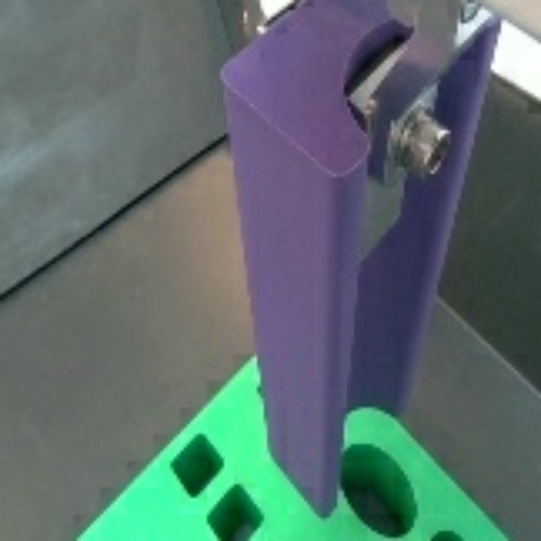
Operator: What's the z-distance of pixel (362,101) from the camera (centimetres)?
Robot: Somewhere near 11.5 centimetres.
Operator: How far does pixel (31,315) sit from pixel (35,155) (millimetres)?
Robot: Around 115 millimetres.
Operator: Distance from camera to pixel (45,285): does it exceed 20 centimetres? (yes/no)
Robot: yes
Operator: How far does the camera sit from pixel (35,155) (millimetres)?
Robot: I'd estimate 506 millimetres.
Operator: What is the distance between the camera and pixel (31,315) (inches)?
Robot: I'd estimate 18.9 inches.
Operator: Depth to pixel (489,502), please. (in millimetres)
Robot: Somewhere near 360 millimetres.
